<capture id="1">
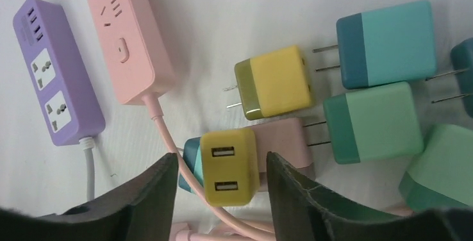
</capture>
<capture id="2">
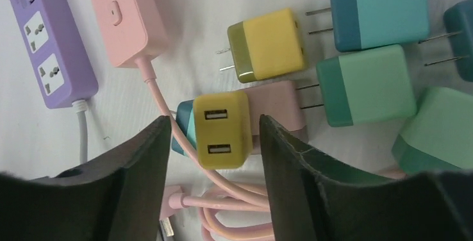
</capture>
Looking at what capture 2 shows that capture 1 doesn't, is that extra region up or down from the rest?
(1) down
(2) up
1
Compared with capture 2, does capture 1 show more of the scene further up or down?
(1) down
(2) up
2
